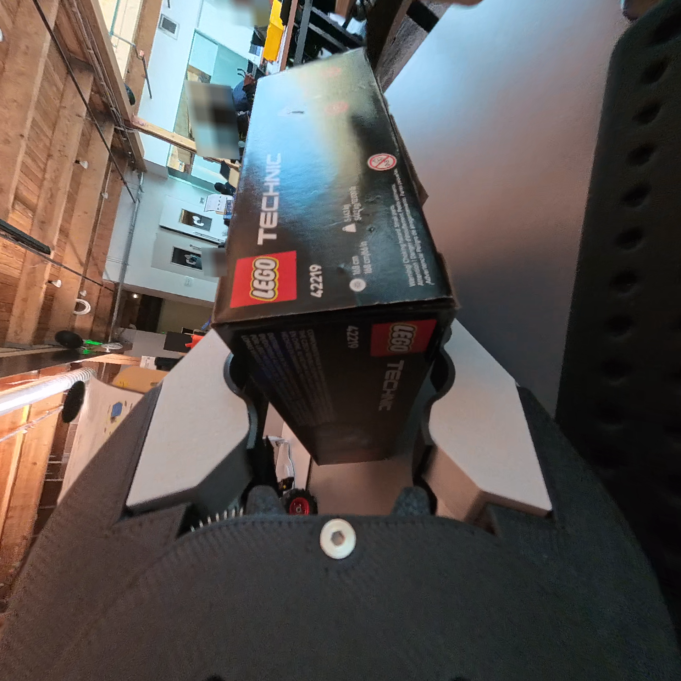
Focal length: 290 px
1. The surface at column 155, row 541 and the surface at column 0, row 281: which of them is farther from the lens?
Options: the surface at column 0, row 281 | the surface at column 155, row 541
the surface at column 0, row 281
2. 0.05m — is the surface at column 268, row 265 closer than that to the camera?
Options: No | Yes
No
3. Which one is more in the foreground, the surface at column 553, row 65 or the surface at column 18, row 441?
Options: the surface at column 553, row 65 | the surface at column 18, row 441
the surface at column 553, row 65
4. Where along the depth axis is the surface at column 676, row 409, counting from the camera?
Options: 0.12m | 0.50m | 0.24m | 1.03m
0.12m
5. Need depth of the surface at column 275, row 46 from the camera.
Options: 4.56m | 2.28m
2.28m
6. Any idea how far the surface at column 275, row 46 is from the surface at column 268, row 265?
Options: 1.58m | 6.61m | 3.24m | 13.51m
3.24m
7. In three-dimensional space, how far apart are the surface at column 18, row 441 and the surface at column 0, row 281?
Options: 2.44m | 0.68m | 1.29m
2.44m
